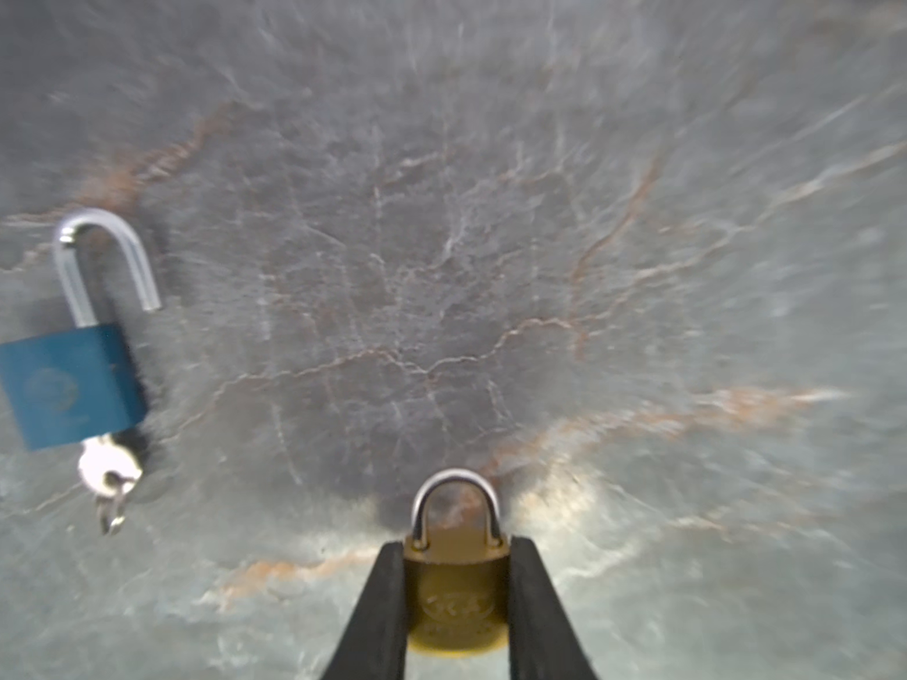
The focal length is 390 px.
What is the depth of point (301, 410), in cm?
10.2
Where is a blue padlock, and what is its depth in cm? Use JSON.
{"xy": [67, 374], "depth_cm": 9.1}
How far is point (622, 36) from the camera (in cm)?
8.5
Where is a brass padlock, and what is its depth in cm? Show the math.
Position in the image: (455, 561)
Edges: (405, 563), (508, 563)
Apparent size = 508 - 405 = 103 px
Real size ≈ 2.2 cm
Depth = focal length × real size / apparent size = 390 × 2.2 / 103 = 8.3 cm
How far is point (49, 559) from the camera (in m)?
0.112
